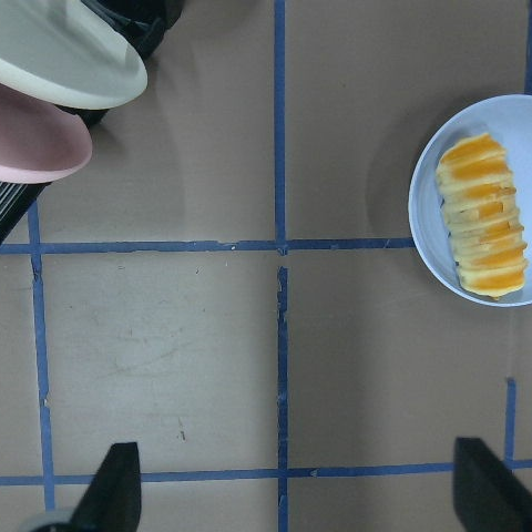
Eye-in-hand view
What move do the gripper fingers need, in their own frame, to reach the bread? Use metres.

Right by 0.19m, up by 0.10m, forward by 0.32m

